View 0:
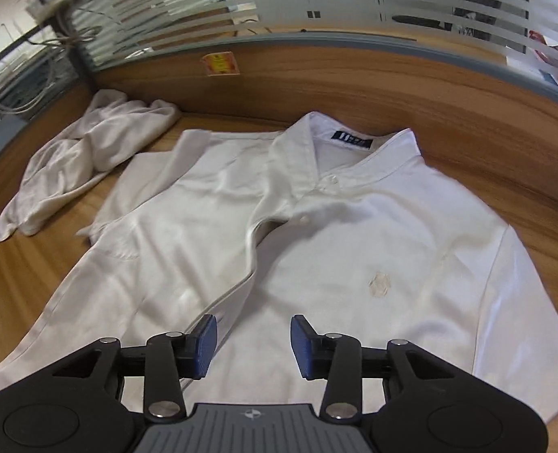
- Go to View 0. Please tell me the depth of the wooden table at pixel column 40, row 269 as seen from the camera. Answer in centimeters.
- 38.1 centimeters
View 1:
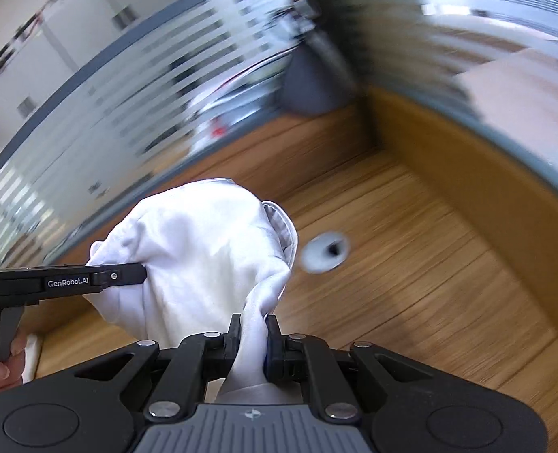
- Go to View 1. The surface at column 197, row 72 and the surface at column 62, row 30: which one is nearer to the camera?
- The surface at column 197, row 72
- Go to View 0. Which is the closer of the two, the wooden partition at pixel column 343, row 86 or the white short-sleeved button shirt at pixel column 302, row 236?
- The white short-sleeved button shirt
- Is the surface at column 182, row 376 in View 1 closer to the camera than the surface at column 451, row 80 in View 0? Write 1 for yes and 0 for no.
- 1
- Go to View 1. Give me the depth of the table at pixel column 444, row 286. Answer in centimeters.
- 28.6 centimeters
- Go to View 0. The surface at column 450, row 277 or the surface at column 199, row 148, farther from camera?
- The surface at column 199, row 148
